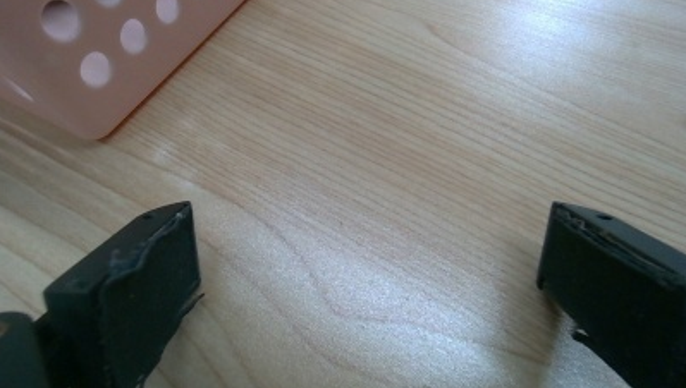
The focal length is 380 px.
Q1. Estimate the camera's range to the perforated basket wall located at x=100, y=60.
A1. From where the picture was taken, the perforated basket wall located at x=100, y=60 is about 10.0 cm away.

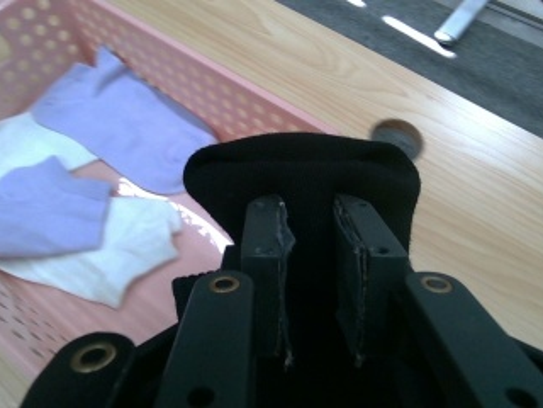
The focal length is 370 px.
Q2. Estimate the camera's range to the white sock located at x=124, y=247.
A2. From where the picture was taken, the white sock located at x=124, y=247 is about 28.4 cm away.

